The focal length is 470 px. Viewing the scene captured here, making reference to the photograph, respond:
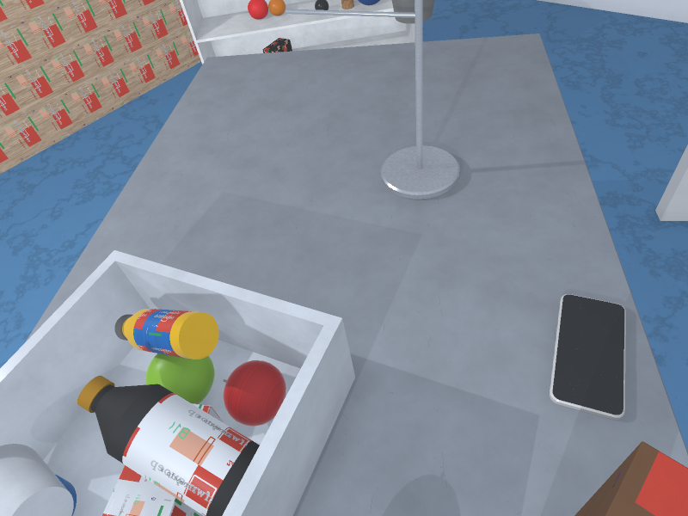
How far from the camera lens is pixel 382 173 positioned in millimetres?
768

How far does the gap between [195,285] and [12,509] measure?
244 millimetres

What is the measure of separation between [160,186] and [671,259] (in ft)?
5.41

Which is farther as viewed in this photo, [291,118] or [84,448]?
[291,118]

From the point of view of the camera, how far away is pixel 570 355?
0.52 metres

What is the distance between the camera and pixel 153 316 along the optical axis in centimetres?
48.9

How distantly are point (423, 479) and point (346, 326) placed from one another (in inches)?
7.88

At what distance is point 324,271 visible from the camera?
26.04 inches

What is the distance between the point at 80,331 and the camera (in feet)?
1.74

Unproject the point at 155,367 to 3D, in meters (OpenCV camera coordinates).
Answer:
(-0.201, 0.117, 0.504)

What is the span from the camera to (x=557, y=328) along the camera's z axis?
550mm

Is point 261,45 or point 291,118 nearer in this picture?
point 291,118

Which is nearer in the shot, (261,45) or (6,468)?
(6,468)

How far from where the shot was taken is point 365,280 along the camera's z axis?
64.1 cm

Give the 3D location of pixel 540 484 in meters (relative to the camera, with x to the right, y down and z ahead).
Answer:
(0.186, 0.215, 0.450)

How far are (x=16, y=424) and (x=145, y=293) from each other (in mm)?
186

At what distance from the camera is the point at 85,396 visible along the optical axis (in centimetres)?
41.4

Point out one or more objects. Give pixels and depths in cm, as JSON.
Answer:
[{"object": "phone", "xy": [590, 357], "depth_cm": 52.0}, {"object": "bottle", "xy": [170, 332], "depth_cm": 45.7}]
